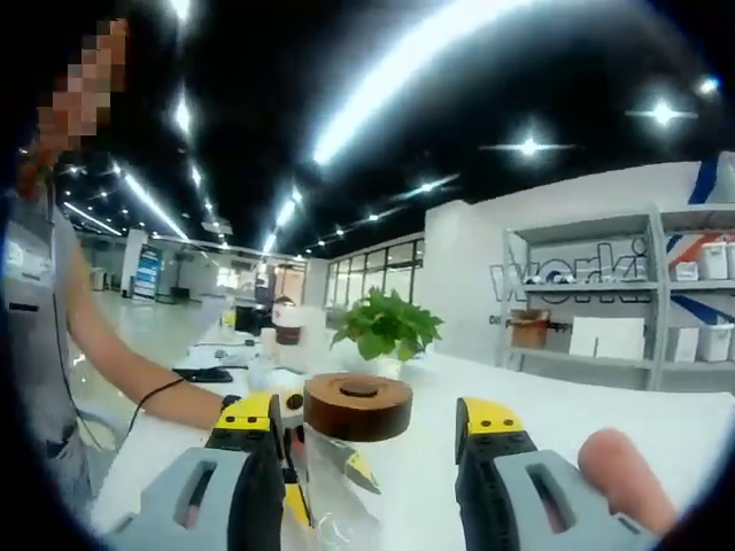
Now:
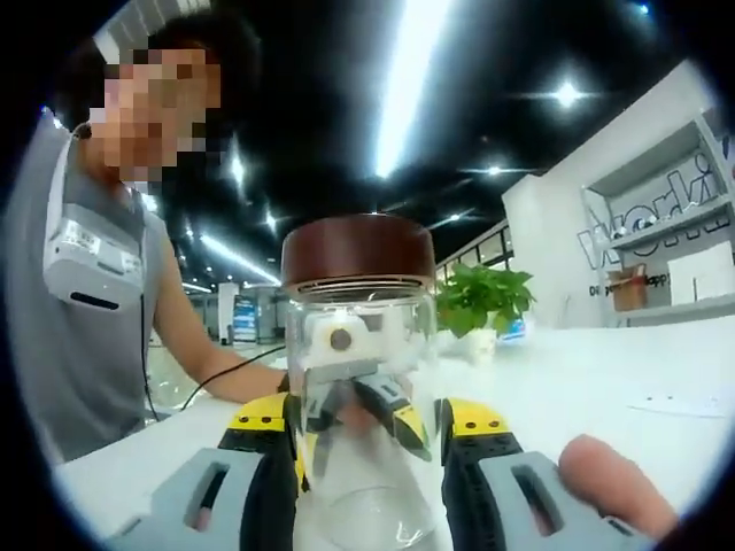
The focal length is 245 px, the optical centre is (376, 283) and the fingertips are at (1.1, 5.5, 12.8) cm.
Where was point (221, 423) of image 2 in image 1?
[173, 445]
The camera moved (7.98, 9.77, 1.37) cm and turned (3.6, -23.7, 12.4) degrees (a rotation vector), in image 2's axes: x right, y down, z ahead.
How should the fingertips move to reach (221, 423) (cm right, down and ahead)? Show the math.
Match in image 1: (173, 445)
Lens distortion: too large to triangulate
Depth ≈ 22.8 cm
Right of the camera ≈ -20.0 cm
Down from the camera ≈ 18.0 cm
From the fingertips = (right, down, depth) - fingertips = (-20.0, 18.0, 22.8) - (1.1, 5.5, 12.8) = (-21.1, 12.5, 10.0) cm
Between the fingers? no
